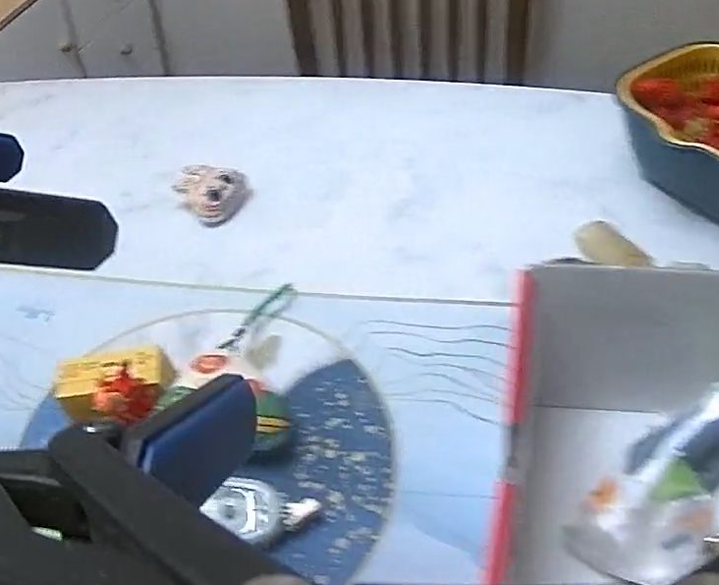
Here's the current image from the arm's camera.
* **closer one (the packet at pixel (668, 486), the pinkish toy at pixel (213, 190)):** the packet
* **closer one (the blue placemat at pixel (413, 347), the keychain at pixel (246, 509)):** the keychain
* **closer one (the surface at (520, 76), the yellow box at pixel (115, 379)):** the yellow box at pixel (115, 379)
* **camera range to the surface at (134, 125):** 71.6 centimeters
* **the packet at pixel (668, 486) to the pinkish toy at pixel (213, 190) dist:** 40.8 centimeters
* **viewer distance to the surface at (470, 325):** 47.8 centimeters
